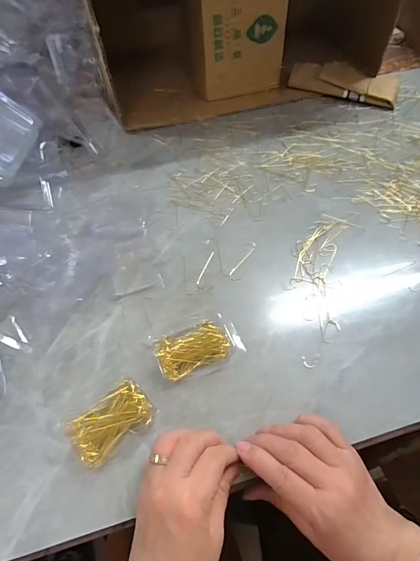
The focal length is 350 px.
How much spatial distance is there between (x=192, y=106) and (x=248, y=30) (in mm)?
154

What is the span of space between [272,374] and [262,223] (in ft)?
0.704

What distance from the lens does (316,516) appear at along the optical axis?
257 mm

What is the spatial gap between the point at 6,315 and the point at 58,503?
20.6 centimetres

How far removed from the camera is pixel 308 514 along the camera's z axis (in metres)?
0.259

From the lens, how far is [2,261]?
1.373 feet

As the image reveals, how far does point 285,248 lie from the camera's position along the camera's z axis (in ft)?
1.486

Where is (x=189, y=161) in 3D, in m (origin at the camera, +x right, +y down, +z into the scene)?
(-0.033, -0.190, 0.559)

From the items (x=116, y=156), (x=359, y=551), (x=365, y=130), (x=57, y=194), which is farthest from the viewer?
(x=365, y=130)

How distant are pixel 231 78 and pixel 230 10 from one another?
106 mm

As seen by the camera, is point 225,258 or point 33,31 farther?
point 33,31

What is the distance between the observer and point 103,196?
506mm

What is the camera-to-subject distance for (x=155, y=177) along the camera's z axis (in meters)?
0.535

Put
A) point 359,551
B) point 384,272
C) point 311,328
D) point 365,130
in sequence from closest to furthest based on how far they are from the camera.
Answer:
point 359,551 < point 311,328 < point 384,272 < point 365,130

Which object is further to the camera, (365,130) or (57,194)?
(365,130)

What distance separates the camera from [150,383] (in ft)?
1.150

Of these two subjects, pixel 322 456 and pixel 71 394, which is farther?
pixel 71 394

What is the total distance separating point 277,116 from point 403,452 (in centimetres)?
60.3

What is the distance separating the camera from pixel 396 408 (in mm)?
336

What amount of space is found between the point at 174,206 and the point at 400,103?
0.508 metres

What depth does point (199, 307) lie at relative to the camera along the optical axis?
0.399 meters

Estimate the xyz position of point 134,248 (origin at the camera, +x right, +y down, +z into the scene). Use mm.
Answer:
(-98, -41, 458)

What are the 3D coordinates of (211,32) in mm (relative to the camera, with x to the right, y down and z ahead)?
(3, -409, 578)
